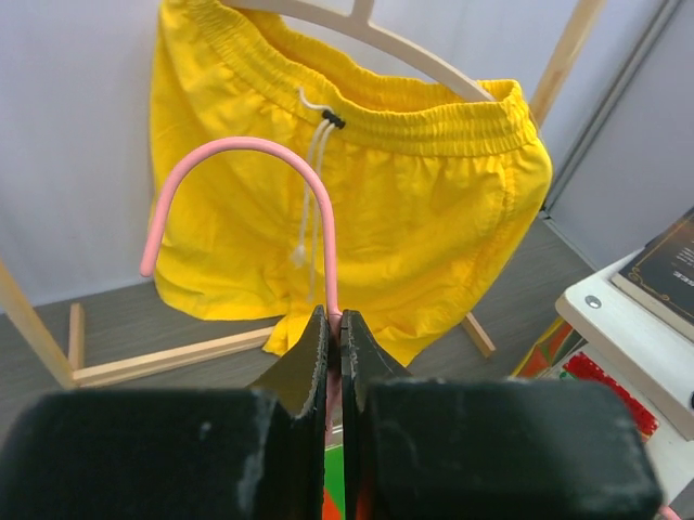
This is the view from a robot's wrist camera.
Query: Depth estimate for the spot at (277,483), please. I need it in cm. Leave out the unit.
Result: 3.7
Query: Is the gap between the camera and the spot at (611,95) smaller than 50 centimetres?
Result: No
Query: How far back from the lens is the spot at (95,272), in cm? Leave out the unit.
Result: 66.5
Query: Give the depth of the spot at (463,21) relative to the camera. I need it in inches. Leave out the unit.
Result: 24.0
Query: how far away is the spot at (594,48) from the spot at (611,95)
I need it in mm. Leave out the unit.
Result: 131
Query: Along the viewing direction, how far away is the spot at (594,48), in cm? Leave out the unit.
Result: 75.2
